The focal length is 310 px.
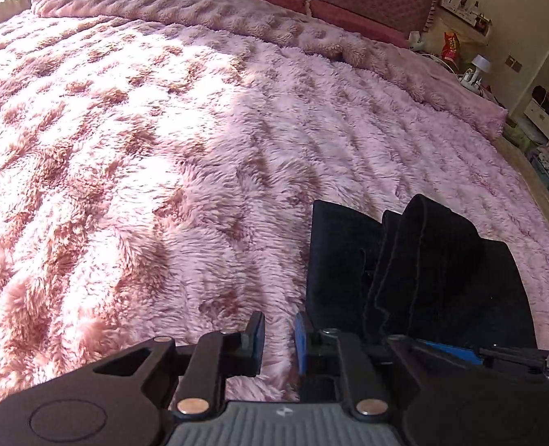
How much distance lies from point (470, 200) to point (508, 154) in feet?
2.644

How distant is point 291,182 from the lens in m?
0.307

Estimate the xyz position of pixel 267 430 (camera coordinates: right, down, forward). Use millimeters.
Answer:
(-2, 40, 49)

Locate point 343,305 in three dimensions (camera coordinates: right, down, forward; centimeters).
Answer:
(5.1, 6.0, 21.4)

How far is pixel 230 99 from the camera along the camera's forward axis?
39.7 centimetres

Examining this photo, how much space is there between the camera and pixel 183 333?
0.181 meters

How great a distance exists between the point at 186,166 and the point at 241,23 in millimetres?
580

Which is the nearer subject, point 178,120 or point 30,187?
point 30,187

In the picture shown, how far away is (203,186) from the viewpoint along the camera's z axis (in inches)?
10.95

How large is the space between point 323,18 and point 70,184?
1.513m

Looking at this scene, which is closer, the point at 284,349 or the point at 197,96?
the point at 284,349

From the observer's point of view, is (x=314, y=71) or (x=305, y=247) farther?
(x=314, y=71)

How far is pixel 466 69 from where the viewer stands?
4.636 feet

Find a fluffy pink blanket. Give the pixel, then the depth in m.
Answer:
(139, 156), 0.285 m

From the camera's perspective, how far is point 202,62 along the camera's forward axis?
1.532 feet

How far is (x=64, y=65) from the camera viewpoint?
0.377 metres

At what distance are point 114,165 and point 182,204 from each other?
0.274ft

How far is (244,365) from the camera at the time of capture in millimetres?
90
